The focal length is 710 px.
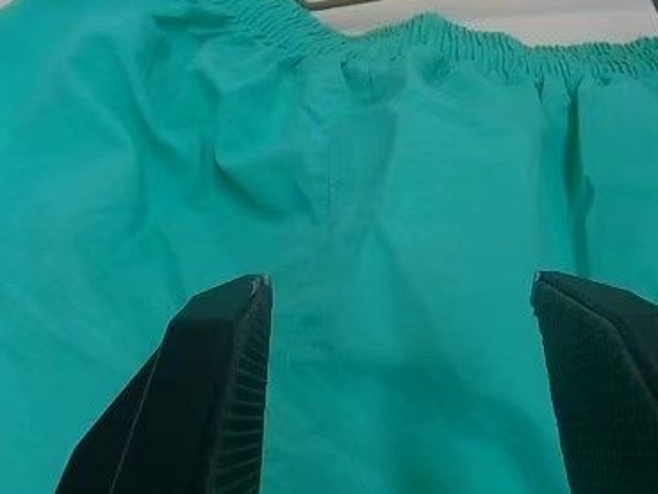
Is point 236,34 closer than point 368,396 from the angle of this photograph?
No

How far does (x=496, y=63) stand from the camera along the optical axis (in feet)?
0.84

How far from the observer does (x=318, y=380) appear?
175 millimetres

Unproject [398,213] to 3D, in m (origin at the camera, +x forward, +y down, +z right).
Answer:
(0.188, -0.009, 0.019)

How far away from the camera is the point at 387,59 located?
0.843ft

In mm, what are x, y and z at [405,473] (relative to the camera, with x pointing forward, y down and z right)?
(151, 49, 17)

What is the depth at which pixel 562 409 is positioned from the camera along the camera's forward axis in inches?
3.80

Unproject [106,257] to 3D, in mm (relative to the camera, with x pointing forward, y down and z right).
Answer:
(210, 3, -66)

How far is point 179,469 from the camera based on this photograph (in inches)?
2.51

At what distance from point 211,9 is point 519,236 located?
0.523 feet

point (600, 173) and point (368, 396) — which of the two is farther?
point (600, 173)

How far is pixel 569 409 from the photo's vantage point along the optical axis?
3.60 inches

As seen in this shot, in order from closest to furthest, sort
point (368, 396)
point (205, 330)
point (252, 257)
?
point (205, 330)
point (368, 396)
point (252, 257)

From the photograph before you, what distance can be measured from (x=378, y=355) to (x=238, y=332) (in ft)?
0.30

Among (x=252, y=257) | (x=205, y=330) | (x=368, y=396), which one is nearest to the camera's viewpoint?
(x=205, y=330)

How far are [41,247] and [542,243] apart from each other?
0.14 meters

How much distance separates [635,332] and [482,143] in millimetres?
143

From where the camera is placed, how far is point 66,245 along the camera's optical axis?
0.21 meters

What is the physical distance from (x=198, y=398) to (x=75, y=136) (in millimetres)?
190

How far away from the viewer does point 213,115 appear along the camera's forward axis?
24.9cm

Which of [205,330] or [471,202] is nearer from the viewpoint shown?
[205,330]

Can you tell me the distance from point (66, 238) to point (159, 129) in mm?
56

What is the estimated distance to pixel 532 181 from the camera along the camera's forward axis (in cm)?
20.5
